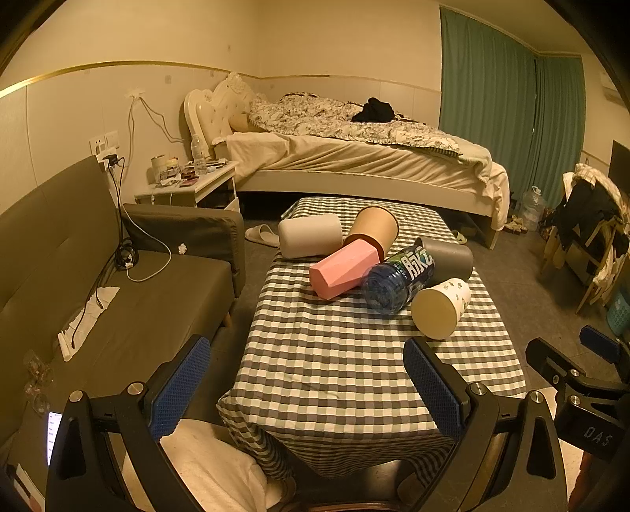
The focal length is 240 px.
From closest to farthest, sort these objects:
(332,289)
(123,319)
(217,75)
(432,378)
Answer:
(432,378)
(332,289)
(123,319)
(217,75)

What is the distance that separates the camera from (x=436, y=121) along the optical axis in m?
2.132

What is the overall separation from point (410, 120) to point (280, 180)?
1.298 m

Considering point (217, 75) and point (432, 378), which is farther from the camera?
point (217, 75)

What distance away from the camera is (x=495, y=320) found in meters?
0.302

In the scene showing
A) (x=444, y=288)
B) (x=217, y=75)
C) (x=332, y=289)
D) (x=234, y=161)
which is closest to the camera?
(x=444, y=288)

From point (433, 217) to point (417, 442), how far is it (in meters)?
0.552

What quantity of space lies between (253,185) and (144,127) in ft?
2.508

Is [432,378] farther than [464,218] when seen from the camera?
No

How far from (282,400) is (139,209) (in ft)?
3.039

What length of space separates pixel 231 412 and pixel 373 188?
134.1 centimetres

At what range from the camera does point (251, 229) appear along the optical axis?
1.482m

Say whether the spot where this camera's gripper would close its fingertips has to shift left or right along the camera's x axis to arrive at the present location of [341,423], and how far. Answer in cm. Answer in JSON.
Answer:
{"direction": "right", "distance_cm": 3.7}

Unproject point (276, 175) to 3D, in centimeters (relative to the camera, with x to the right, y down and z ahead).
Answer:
(-17.8, -55.8, 135.9)

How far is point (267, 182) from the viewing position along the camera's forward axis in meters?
1.391

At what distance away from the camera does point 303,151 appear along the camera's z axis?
1.277 meters

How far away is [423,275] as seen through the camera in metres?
0.318

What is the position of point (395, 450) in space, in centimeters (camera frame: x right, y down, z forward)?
(11.3, 22.8, 22.8)

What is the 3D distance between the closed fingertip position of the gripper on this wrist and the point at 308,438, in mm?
161

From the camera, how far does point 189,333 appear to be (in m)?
0.556

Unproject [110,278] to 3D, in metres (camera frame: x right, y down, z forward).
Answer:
(-0.725, 0.032, 0.683)

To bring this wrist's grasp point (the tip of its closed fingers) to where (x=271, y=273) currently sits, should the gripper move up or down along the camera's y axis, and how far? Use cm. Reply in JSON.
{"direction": "up", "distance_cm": 2.9}

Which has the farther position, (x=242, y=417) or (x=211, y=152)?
(x=211, y=152)

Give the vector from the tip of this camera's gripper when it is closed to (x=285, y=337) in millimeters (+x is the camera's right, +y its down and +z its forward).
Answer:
(-26, 51, 168)

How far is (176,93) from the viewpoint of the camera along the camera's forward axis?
1004mm

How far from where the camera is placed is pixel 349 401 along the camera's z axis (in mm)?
231

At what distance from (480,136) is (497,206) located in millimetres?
1824
